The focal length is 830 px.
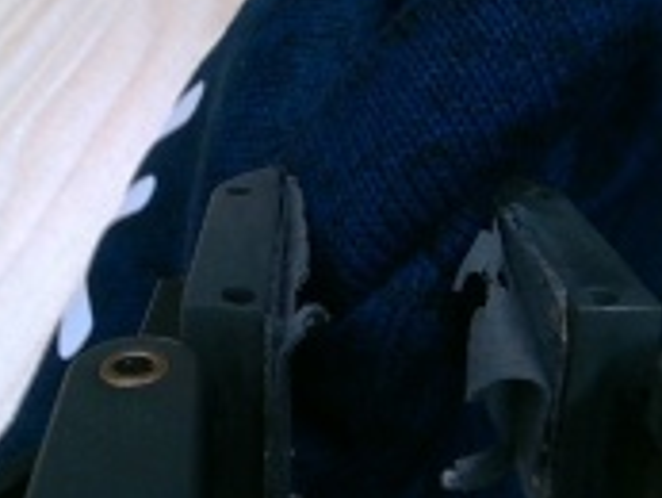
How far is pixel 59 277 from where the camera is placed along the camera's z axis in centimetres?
19.9

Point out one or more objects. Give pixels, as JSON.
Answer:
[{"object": "dark blue knitted garment", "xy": [495, 51]}]

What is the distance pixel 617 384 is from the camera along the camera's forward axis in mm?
77

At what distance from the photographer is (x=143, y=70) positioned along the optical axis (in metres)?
0.23

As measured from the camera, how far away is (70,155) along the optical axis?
217mm

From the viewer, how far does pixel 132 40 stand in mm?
238

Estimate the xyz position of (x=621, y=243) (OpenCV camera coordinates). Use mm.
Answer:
(72, -2, 209)

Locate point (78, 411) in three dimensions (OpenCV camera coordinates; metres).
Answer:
(-0.020, 0.013, 0.066)

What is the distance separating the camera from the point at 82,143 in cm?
21.9

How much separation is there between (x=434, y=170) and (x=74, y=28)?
17.6 centimetres

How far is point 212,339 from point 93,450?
0.058 feet

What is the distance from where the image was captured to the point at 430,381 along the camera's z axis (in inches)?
3.94

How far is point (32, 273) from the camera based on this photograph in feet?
0.65
